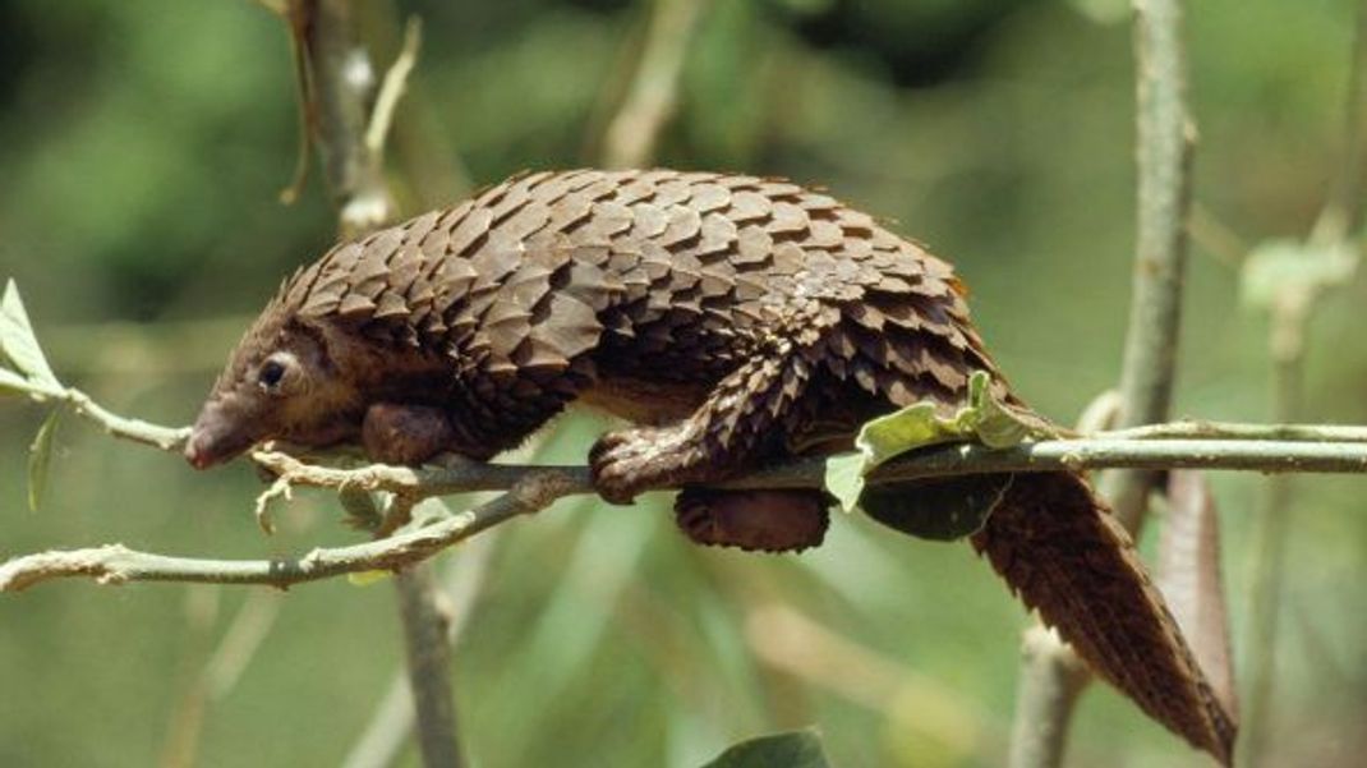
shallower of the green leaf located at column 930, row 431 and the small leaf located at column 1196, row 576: the green leaf
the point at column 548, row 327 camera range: 131 cm
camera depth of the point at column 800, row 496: 132 cm
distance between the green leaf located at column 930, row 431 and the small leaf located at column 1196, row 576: 29 cm
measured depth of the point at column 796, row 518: 132 cm
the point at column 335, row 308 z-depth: 135 cm
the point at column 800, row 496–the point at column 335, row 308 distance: 20 cm
